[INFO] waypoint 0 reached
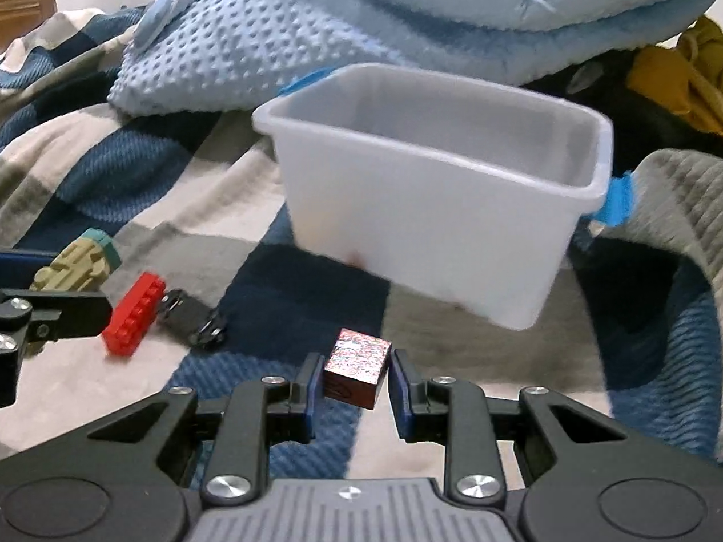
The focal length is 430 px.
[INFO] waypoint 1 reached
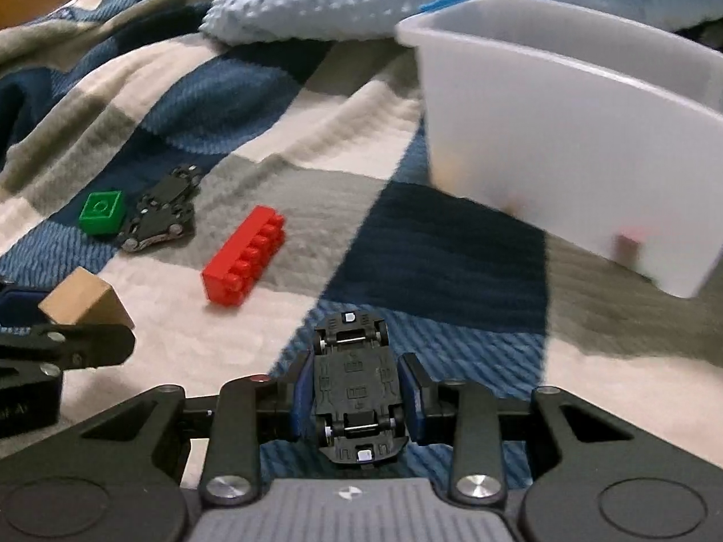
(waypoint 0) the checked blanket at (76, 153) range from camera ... 44.6 cm
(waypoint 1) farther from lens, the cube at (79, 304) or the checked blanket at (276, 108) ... the checked blanket
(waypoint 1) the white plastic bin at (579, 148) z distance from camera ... 23.2 cm
